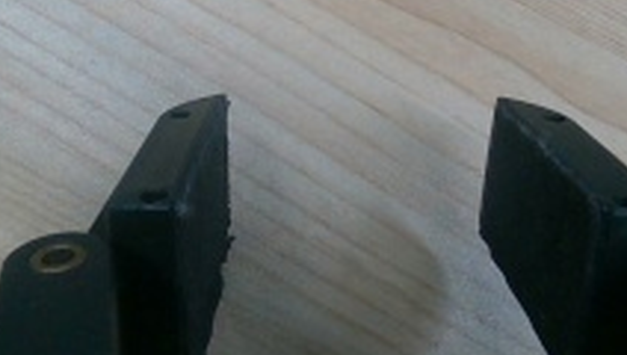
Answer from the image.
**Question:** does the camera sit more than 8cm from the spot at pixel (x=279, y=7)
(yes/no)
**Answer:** yes

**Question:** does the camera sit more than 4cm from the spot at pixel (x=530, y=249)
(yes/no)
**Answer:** yes

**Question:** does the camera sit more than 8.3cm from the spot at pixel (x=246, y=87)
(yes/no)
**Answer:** yes

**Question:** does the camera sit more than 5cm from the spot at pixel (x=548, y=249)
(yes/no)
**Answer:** yes

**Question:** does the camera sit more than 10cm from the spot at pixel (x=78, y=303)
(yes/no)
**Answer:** no

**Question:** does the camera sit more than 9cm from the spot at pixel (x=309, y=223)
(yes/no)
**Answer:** yes

